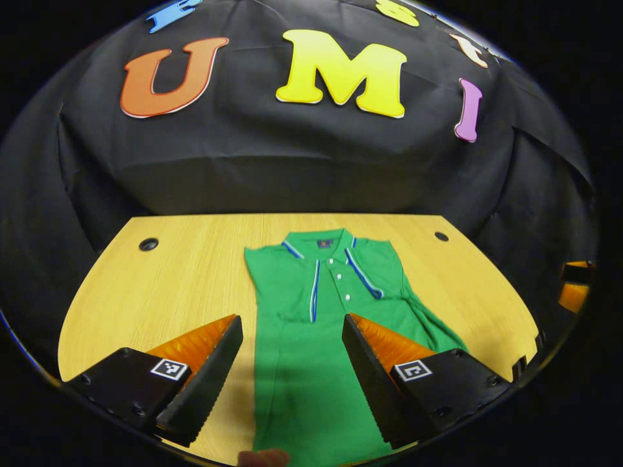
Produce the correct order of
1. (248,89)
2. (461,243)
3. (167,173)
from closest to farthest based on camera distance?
(248,89) < (167,173) < (461,243)

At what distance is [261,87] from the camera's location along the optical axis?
1.157 ft

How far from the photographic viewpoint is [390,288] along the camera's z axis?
1.144ft

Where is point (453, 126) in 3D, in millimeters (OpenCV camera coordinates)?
(467, -395, 466)

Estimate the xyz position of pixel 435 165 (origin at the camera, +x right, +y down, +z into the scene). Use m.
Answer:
(0.397, -0.247, 0.544)

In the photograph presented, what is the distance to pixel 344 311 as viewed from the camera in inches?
12.09

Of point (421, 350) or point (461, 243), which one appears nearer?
point (421, 350)

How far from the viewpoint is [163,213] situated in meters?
0.48

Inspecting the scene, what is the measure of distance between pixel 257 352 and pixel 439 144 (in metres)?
0.74

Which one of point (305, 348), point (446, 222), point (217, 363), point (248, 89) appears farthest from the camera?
point (446, 222)

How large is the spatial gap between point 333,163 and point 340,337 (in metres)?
0.44

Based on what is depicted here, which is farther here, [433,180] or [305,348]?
[433,180]

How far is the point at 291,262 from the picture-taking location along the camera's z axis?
1.289 ft

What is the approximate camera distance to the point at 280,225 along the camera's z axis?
0.52 m

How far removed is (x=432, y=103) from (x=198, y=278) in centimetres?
77.8

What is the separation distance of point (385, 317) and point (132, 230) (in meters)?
0.64

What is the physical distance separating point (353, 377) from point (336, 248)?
299 millimetres

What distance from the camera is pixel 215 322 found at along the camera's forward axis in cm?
11.9

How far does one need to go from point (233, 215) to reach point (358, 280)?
14.67 inches

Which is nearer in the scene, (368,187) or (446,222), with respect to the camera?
(368,187)

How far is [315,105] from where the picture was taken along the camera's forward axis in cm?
40.2

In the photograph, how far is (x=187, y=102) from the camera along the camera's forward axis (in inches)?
12.78

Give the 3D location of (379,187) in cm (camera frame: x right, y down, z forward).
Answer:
(19.9, -15.1, 57.1)
